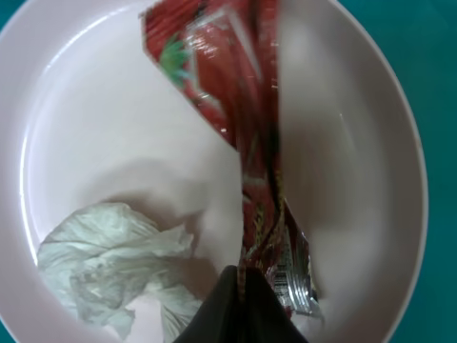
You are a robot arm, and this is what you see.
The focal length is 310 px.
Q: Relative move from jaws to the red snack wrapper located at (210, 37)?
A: 0.011 metres left, 0.068 metres up and 0.048 metres forward
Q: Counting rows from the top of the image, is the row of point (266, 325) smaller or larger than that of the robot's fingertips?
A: larger
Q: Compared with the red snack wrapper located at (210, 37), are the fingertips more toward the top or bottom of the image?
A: bottom
